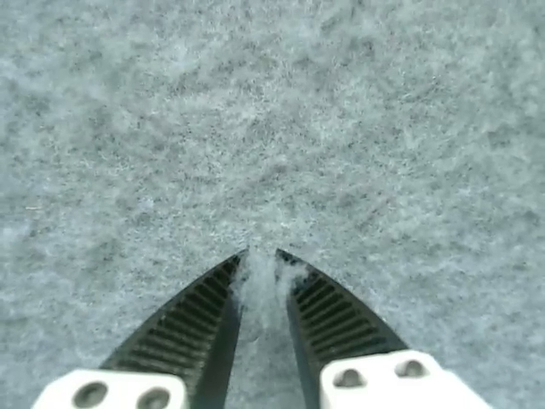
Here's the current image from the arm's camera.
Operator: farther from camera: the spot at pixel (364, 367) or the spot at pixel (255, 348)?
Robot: The spot at pixel (255, 348)
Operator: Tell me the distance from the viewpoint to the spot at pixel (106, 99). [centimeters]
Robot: 14.8 centimeters
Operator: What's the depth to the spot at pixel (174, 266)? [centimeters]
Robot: 13.8 centimeters
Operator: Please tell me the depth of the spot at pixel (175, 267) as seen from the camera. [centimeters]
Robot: 13.8 centimeters
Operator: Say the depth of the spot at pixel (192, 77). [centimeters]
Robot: 14.8 centimeters
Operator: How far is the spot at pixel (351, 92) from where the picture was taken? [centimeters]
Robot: 14.5 centimeters
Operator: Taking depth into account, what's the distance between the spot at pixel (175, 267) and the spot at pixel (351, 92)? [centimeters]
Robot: 9.1 centimeters
